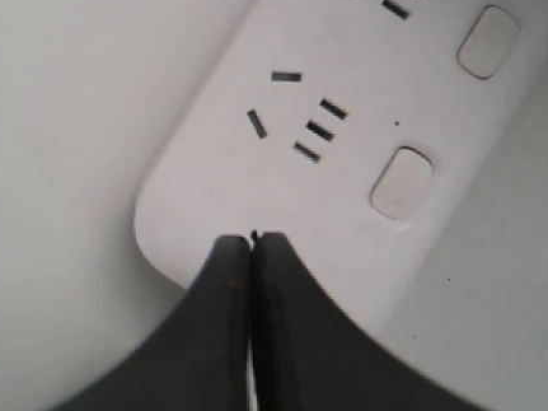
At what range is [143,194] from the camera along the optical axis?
0.157m

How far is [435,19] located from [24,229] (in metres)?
0.125

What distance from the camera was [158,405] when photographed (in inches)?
2.51

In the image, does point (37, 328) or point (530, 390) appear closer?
point (37, 328)

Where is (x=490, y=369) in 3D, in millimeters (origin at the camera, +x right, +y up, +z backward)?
(67, -50, -206)

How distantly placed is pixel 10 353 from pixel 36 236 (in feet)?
0.109

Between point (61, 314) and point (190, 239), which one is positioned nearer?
point (190, 239)

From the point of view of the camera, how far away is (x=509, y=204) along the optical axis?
0.652 ft

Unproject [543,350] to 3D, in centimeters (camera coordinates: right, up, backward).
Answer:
(8.4, -4.5, -20.8)

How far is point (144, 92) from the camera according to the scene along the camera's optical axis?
174 mm

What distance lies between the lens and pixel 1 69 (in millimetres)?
167

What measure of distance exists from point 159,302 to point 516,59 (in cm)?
11.9

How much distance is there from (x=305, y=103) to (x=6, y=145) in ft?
0.274

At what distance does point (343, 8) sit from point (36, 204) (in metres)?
0.100

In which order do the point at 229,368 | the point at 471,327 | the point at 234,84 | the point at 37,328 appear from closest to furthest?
the point at 229,368
the point at 234,84
the point at 37,328
the point at 471,327

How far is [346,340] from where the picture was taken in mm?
82

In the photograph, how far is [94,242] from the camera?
0.178 m

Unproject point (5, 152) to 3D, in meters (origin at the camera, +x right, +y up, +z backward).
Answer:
(-0.074, 0.015, -0.170)

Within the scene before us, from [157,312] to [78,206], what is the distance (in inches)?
1.49

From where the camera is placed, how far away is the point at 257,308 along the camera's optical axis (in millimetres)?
101

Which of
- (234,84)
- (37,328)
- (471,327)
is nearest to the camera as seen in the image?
(234,84)

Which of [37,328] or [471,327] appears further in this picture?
[471,327]

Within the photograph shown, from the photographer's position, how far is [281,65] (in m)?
0.156
